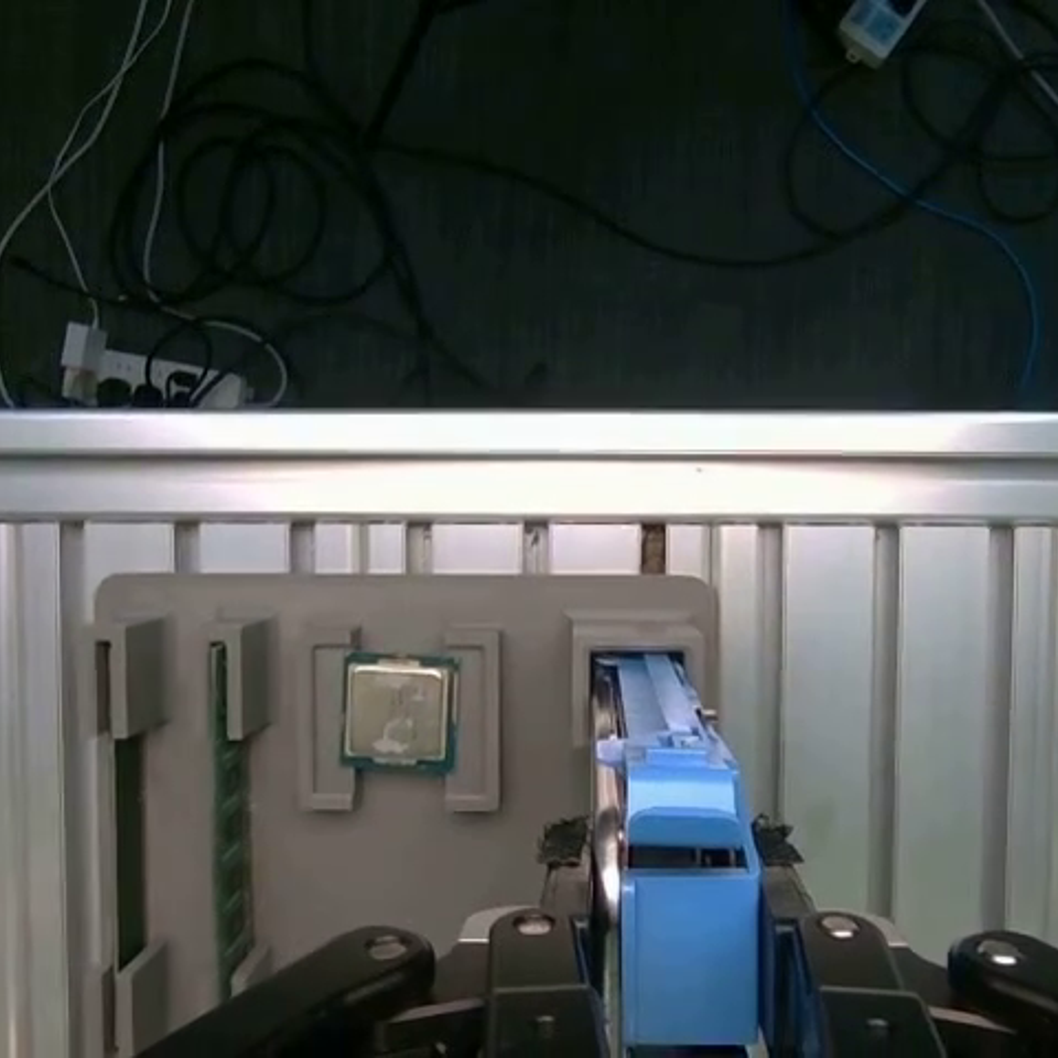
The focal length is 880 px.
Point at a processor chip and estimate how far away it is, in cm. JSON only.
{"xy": [400, 715], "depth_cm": 27.7}
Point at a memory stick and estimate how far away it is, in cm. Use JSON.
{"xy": [232, 803], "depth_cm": 27.4}
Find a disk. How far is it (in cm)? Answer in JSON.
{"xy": [660, 728], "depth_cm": 17.2}
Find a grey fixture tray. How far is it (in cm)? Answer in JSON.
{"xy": [552, 609], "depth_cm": 29.0}
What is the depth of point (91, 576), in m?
0.29
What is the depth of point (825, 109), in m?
1.10
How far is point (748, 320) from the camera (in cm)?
110.7
